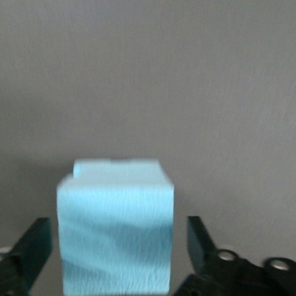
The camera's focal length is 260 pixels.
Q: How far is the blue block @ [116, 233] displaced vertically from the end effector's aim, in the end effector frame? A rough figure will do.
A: Aligning the fingers with the blue block @ [116, 233], as seen in the wrist camera, takes a vertical move of 14 millimeters up.
